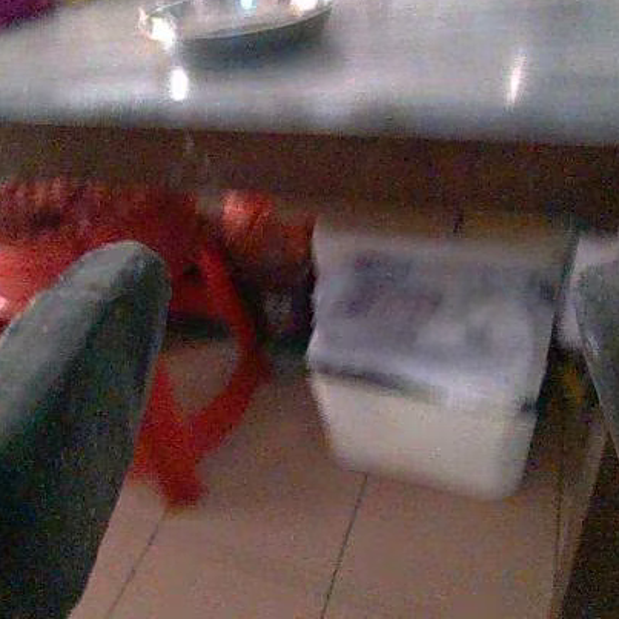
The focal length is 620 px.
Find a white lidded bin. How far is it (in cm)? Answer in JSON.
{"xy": [427, 360], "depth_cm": 81.4}
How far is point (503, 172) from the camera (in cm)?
37.0
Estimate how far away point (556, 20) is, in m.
0.427
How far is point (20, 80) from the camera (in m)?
0.440
